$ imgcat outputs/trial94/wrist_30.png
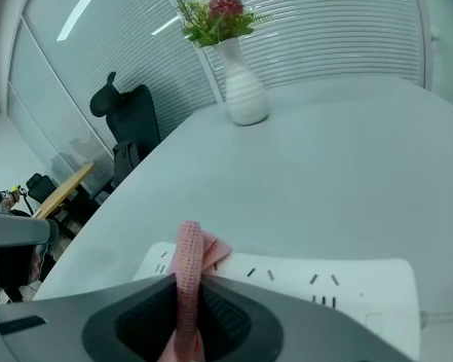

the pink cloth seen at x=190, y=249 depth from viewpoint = 0.085m.
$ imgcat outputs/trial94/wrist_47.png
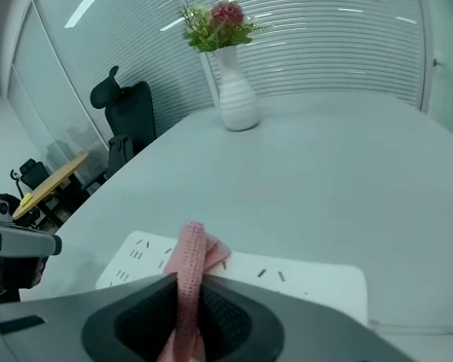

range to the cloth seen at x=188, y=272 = 0.080m.
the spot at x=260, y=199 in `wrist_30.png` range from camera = 0.195m.
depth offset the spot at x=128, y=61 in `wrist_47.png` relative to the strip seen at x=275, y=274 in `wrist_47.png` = 0.624m.
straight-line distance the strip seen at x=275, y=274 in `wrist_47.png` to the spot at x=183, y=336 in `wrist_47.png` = 0.079m.
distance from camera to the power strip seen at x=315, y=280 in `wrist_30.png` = 0.087m.
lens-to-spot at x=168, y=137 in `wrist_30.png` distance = 0.601m.
